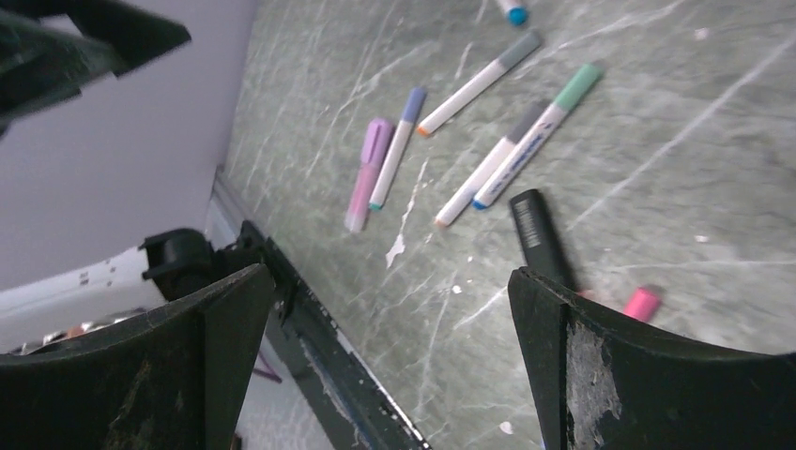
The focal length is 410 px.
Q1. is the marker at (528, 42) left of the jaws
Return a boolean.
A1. false

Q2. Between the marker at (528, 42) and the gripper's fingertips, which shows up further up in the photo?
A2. the marker at (528, 42)

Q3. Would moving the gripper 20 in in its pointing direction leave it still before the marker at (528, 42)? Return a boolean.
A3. false

